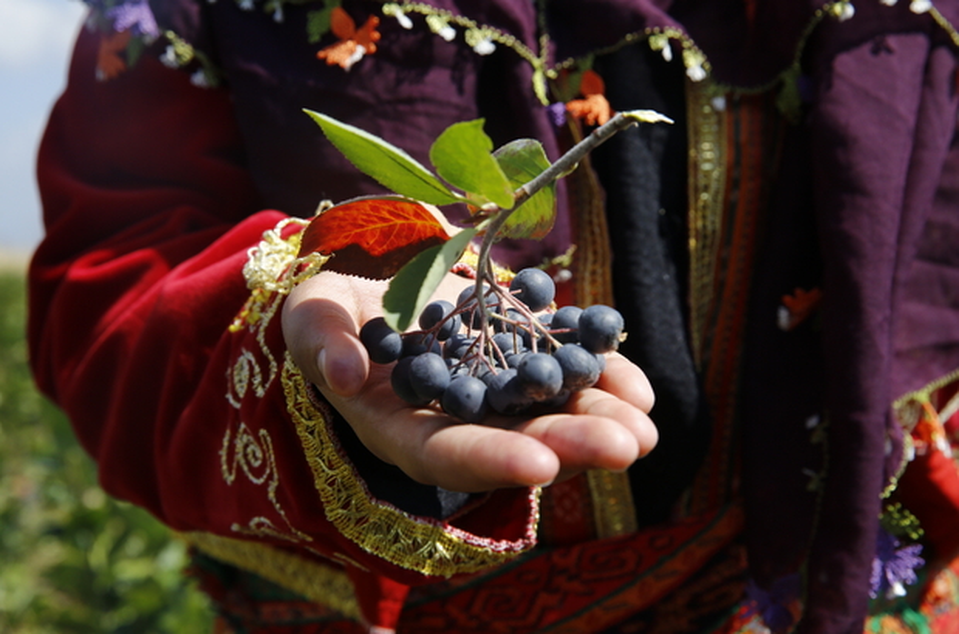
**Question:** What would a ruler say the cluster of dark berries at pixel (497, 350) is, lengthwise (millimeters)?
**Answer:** It's 69 millimeters long.

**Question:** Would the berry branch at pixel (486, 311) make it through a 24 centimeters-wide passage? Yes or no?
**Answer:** Yes.

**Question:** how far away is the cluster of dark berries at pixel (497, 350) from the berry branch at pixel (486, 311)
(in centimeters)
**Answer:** 1.4 centimeters

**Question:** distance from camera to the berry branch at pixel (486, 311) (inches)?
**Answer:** It's roughly 12.8 inches from the lens.

